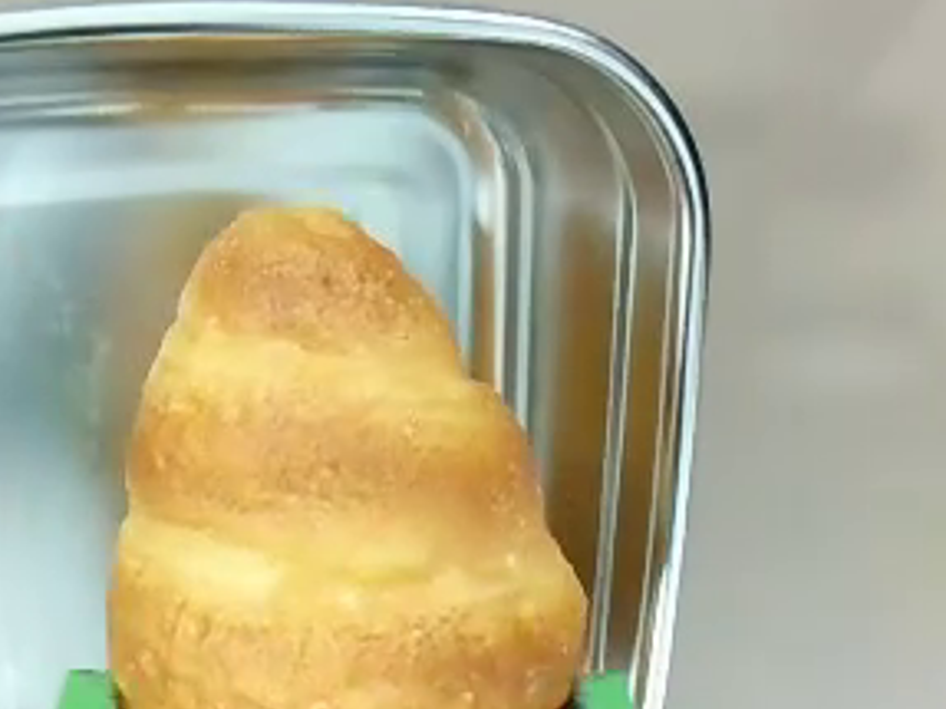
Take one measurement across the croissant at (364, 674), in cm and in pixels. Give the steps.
True size ~ 5.2 cm
Opposite edges: (113, 674), (575, 674)
Size in the image = 575 - 113 = 462 px
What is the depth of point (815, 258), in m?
0.216
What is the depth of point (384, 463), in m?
0.123
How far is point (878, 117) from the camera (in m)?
0.210
